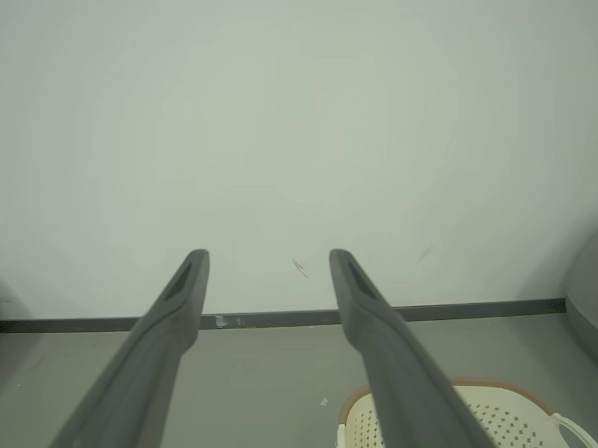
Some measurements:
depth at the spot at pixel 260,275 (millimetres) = 677
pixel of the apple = Not visible
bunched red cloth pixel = Bunched red cloth not found
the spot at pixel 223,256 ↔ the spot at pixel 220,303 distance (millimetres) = 144
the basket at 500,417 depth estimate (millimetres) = 459
